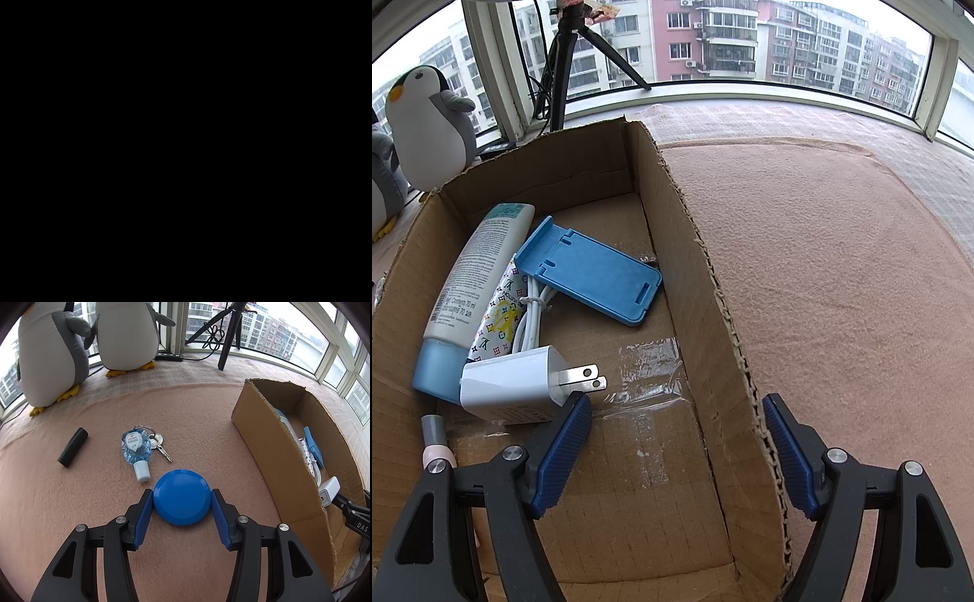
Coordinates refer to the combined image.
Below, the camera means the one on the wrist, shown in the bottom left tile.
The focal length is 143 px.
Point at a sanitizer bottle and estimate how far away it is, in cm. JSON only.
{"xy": [136, 449], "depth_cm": 12.8}
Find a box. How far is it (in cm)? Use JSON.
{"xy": [272, 449], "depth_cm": 11.4}
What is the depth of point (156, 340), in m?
0.20
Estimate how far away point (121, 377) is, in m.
0.23
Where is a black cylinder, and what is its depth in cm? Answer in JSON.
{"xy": [72, 447], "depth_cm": 12.8}
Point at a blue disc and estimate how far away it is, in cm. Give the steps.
Location: (182, 497)
Opposite edges: (182, 468), (182, 525)
Span in pixels = 525 − 468 = 57 px
Physical span ≈ 4.7 cm
Depth = focal length × physical span ÷ span in pixels = 143 × 4.7 ÷ 57 = 11.8 cm
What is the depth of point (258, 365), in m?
0.33
